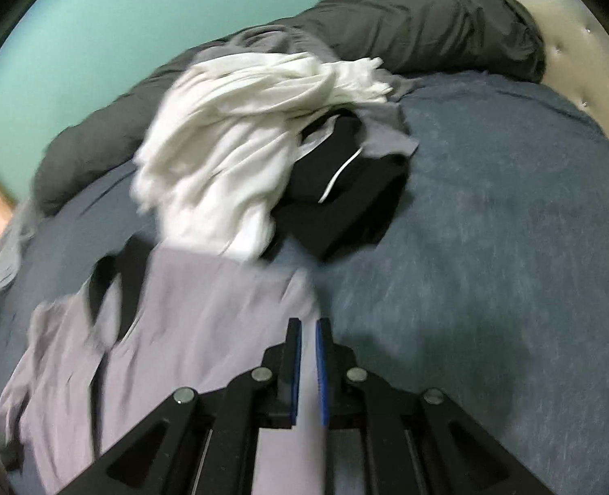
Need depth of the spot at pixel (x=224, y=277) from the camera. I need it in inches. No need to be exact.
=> Depth: 7 inches.
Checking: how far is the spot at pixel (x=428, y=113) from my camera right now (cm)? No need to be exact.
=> Roughly 31 centimeters.
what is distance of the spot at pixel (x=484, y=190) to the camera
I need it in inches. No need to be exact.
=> About 8 inches.
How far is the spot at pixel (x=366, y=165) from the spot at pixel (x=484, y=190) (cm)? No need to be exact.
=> Straight line: 13 centimeters.
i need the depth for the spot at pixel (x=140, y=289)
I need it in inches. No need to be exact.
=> About 8 inches from the camera.
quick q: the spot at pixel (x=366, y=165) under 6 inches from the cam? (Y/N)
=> N
